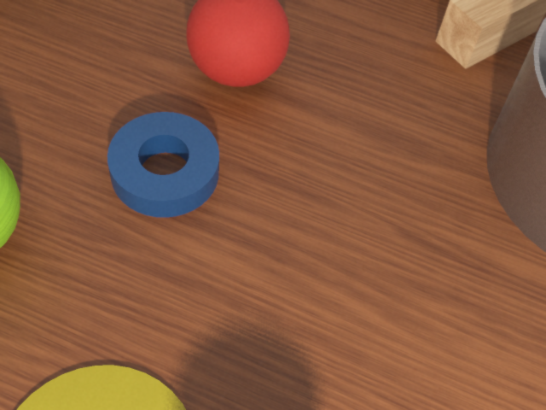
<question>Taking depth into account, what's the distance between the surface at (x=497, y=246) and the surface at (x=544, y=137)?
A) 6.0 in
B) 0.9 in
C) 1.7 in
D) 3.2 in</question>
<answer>D) 3.2 in</answer>
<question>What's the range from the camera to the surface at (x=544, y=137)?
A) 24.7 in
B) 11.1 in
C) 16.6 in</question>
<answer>C) 16.6 in</answer>
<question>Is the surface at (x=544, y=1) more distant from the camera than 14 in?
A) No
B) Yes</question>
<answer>B) Yes</answer>
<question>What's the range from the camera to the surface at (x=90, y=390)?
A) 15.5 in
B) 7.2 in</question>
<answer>A) 15.5 in</answer>
